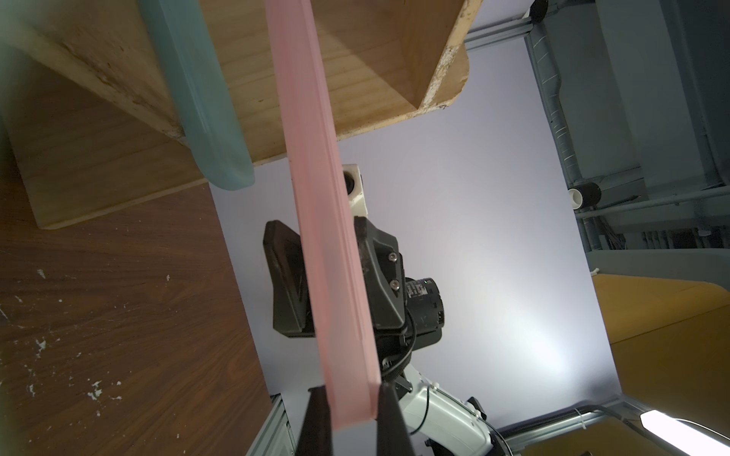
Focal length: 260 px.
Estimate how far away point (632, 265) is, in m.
1.751
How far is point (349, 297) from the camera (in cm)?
9.0
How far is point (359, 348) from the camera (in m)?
0.088
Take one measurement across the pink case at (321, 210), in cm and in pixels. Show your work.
Physical size ≈ 1.9 cm
Edges: (298, 215), (348, 206)
Apparent size = sqrt((348 - 298)^2 + (215 - 206)^2) = 51 px
